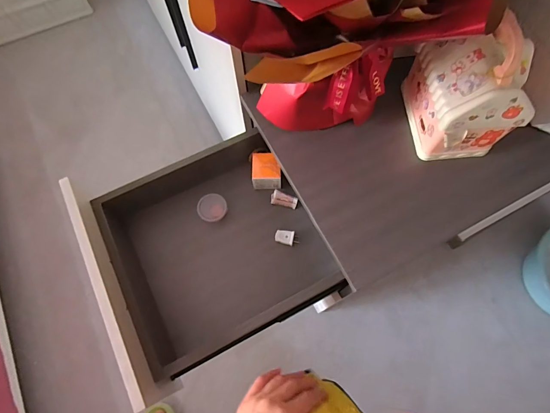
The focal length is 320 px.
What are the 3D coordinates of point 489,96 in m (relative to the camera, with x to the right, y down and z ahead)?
(0.311, -0.160, 0.467)

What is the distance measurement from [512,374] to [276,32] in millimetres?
1284

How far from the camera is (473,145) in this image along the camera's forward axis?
1.864 feet

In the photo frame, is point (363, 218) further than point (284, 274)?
No

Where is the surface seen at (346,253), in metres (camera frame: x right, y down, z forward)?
(0.120, 0.078, 0.534)

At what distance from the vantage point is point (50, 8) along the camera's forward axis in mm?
1516

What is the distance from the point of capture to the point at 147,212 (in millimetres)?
741

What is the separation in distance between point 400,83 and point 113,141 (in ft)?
4.197

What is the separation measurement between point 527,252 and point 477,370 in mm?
480

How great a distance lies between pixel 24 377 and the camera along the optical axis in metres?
1.065

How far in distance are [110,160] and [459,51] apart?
1343mm

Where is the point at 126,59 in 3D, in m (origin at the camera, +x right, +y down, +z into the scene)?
(-0.710, -0.702, 1.606)

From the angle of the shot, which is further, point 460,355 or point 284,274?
point 460,355

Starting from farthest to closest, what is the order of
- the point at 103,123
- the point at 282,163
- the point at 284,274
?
1. the point at 103,123
2. the point at 284,274
3. the point at 282,163

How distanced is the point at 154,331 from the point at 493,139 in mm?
730

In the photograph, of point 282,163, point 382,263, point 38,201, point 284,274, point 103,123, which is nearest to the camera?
point 382,263

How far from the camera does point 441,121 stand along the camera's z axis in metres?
0.510

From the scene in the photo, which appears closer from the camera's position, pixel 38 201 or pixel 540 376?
pixel 540 376

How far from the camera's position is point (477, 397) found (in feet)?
3.405

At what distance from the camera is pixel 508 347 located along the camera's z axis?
1076 millimetres

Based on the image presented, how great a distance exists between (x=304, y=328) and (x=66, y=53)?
1.667 metres

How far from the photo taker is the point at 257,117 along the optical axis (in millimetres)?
631

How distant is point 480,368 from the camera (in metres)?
1.063
